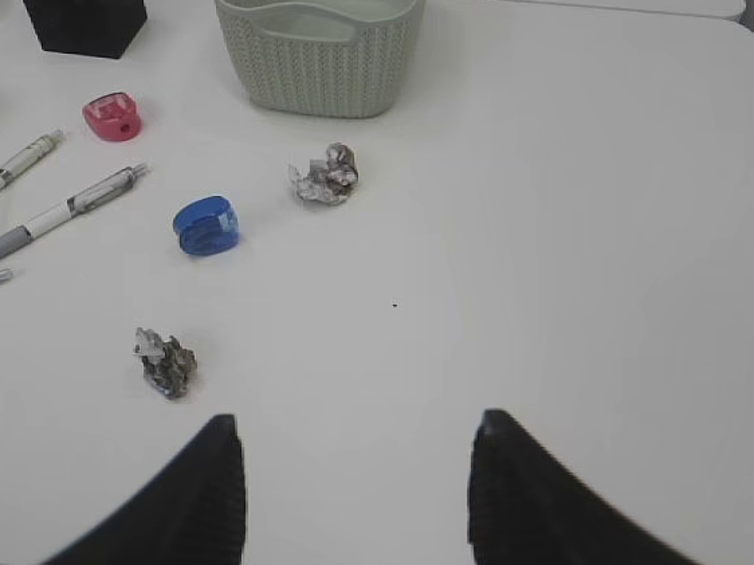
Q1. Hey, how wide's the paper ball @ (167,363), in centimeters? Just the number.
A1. 2.7

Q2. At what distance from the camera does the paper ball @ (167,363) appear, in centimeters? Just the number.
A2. 36.9

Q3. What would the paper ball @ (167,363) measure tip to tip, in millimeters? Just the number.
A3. 39

